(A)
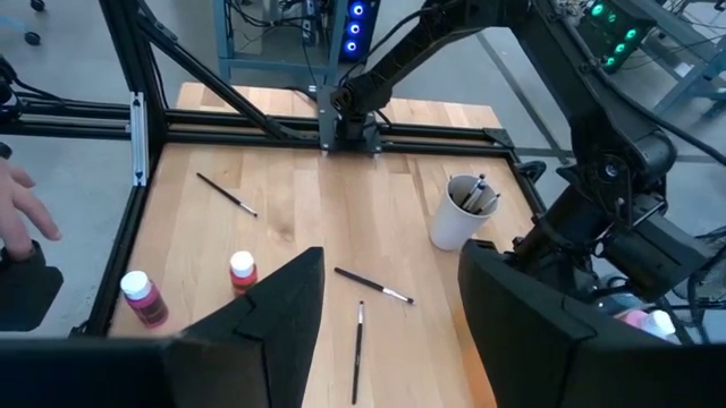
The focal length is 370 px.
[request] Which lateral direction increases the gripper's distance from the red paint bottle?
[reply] Right
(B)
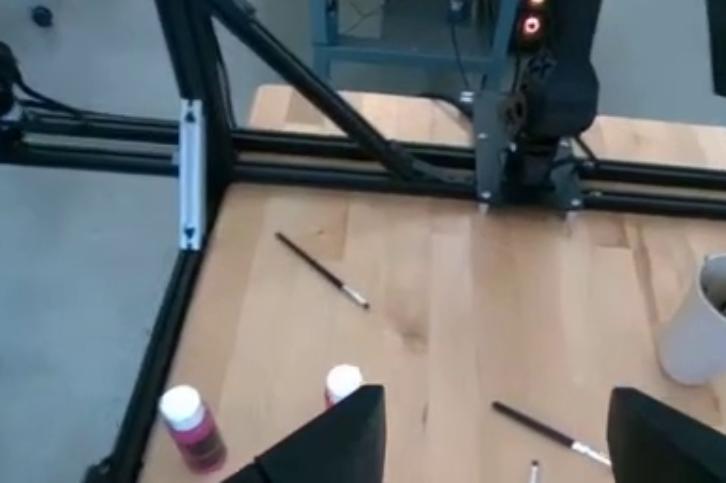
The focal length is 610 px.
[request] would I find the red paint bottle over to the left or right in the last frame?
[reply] Left
